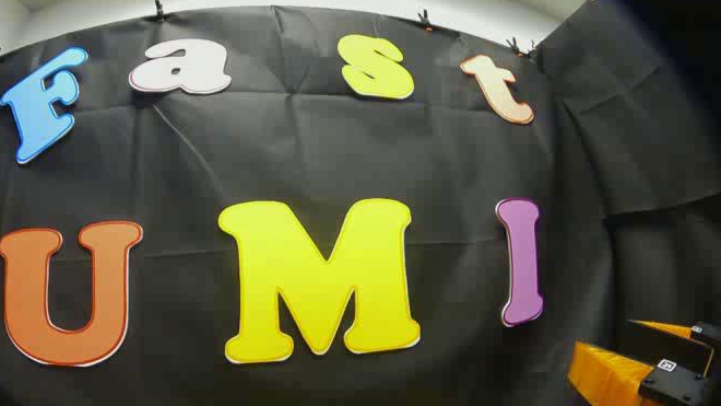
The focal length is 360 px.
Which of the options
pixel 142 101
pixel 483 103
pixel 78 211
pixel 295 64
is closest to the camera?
pixel 78 211

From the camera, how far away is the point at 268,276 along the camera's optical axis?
550 mm

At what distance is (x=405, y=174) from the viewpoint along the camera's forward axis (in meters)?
0.722

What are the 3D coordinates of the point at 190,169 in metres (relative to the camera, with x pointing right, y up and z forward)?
(-0.297, 0.080, 0.578)

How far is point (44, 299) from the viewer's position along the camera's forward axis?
0.395m

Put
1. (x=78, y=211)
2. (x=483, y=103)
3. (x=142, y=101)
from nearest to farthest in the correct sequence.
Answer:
(x=78, y=211) < (x=142, y=101) < (x=483, y=103)

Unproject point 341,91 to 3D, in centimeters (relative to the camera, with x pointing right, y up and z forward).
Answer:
(-2.3, 28.2, 75.3)

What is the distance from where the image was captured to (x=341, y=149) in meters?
0.690

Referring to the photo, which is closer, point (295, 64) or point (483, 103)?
point (295, 64)

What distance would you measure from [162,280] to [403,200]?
0.480m

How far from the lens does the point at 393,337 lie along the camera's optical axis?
587mm

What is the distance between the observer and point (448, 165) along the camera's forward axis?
29.74 inches

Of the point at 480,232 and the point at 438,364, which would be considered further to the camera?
the point at 480,232

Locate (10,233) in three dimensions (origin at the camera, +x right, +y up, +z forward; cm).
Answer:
(-63.9, -1.9, 41.0)

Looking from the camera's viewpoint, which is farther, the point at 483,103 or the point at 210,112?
the point at 483,103

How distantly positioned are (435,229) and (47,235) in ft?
2.424

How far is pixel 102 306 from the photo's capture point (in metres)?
0.435

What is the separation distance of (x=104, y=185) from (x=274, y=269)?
1.208 feet

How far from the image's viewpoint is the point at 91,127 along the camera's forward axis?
545 millimetres

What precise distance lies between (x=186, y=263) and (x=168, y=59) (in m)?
0.522

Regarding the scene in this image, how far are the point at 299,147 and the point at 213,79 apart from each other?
0.831 ft

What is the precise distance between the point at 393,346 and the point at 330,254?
0.720ft

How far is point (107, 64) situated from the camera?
0.605 meters
